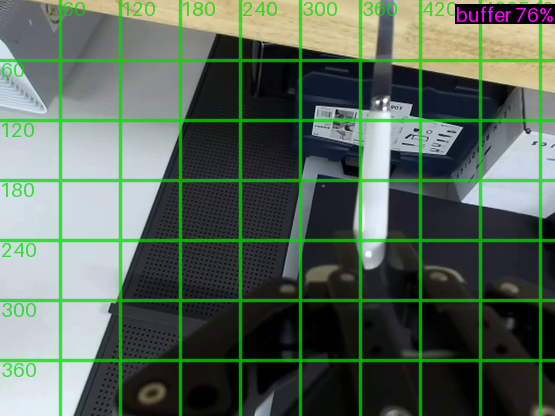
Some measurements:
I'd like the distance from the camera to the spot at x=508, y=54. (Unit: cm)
40.3 centimetres or so.

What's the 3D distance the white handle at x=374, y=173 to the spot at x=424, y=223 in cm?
Somewhere around 79.3 centimetres.

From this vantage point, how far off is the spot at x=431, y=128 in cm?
About 83.7 centimetres from the camera.

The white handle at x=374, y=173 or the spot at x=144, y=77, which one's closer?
The white handle at x=374, y=173, it seems.

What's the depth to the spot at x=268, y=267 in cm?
Around 90.0 centimetres.

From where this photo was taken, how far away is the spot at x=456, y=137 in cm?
About 84.6 centimetres.

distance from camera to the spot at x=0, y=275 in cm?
It's 88.6 centimetres away.

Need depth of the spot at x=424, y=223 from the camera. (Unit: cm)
It's roughly 89.6 centimetres from the lens.

